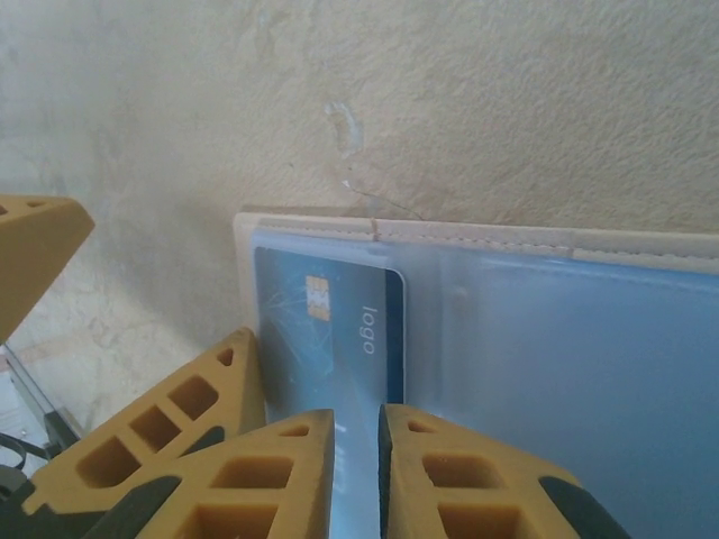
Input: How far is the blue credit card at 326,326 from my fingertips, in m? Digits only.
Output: 0.03
